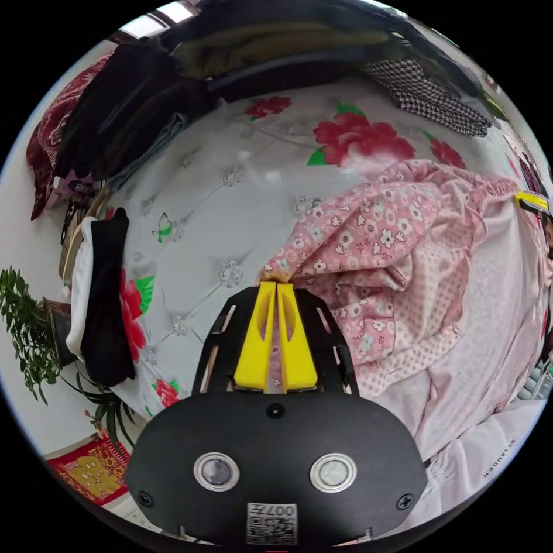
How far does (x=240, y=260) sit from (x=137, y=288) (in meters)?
0.209

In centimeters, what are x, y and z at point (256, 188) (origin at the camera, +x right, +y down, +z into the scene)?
(-2.5, -10.7, 18.3)

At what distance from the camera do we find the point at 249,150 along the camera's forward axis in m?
0.188

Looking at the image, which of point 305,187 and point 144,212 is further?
point 144,212

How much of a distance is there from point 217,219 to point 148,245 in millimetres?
143

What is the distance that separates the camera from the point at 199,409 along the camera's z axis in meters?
0.042

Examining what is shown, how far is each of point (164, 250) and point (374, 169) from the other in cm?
30.1

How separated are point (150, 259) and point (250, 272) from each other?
0.181 metres

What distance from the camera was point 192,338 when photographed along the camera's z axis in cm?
19.6

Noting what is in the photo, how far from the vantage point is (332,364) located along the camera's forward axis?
0.211ft

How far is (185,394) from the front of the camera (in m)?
0.203

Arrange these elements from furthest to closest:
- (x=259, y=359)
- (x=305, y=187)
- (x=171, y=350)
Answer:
(x=171, y=350), (x=305, y=187), (x=259, y=359)

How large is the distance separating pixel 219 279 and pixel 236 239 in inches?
2.00

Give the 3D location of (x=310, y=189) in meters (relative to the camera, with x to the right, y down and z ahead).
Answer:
(0.037, -0.097, 0.168)

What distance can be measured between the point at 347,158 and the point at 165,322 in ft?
1.084

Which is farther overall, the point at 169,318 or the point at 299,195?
the point at 169,318

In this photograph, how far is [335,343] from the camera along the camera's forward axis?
74 millimetres

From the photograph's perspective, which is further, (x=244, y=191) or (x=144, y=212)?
(x=144, y=212)

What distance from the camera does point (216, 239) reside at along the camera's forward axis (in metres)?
0.191

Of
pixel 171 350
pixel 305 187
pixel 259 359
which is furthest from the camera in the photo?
pixel 171 350

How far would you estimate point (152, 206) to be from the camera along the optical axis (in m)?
0.226

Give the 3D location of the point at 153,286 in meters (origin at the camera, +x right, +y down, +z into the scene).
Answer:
(-0.192, 0.014, 0.216)

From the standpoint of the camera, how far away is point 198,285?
0.641 feet
